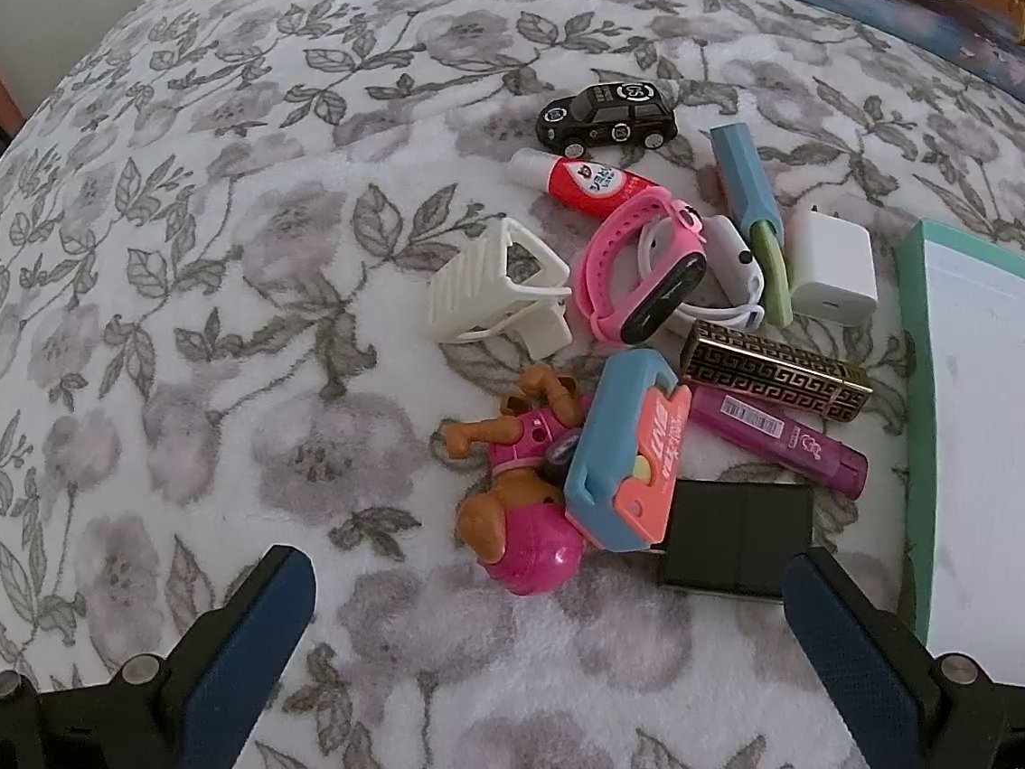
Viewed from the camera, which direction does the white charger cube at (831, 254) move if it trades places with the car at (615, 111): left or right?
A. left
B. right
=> A.
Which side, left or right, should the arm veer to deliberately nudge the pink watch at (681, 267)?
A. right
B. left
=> A.
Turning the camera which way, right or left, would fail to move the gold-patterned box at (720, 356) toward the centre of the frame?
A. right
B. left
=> B.
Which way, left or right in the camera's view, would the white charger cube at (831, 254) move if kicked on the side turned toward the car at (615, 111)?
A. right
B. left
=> A.
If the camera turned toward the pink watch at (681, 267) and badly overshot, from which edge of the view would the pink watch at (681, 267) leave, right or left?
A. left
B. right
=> A.
